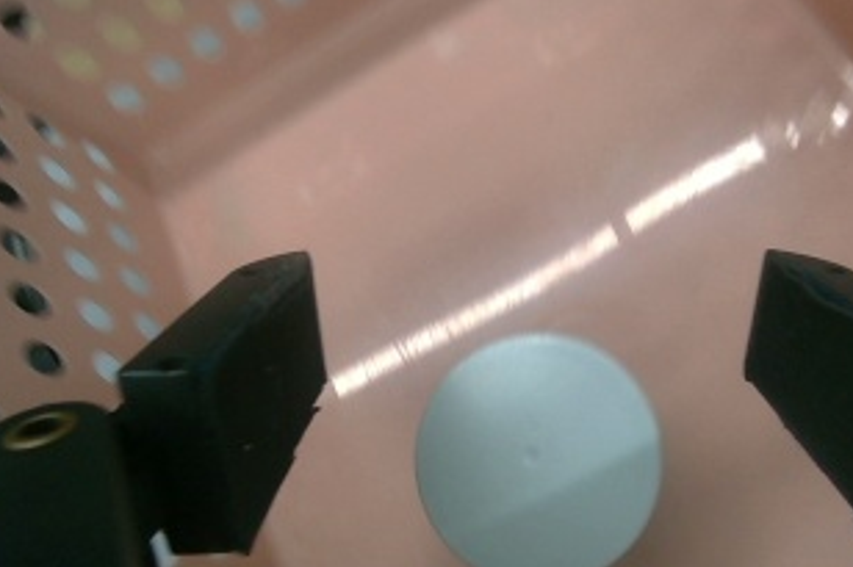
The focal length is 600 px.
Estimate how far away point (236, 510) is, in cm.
7.3
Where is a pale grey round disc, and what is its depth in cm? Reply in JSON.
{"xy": [538, 457], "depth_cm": 9.5}
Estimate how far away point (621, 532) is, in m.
0.091
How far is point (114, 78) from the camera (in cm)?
17.0
